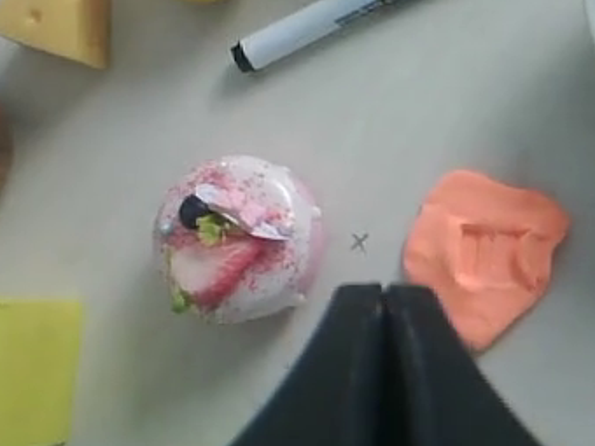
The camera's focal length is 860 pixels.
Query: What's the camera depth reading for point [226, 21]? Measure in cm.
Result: 40.9
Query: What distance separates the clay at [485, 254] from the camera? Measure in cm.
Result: 35.7
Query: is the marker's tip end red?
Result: no, it's black
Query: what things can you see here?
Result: a toy cake, a marker, orange clay, a yellow sticky note, toy cheese
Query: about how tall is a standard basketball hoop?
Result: the rim is about 10 feet, or 3 meters, off the floor.
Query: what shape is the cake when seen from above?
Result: it's round, like a circle.
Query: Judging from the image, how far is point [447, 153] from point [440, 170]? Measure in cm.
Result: 0.8
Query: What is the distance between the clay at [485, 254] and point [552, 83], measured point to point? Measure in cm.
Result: 8.1
